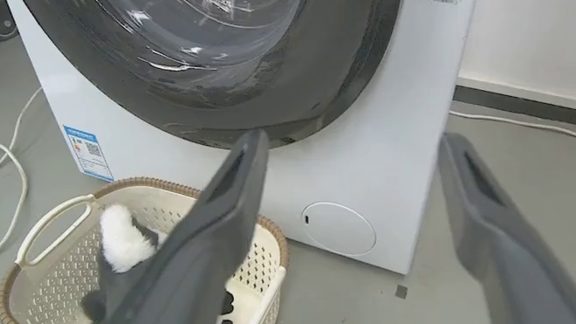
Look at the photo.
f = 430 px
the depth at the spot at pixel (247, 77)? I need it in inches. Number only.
18.6

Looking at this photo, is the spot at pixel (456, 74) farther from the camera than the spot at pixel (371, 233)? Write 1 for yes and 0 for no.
0

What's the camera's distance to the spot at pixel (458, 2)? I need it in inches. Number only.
13.7

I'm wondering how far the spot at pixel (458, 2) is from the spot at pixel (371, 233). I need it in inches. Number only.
13.8

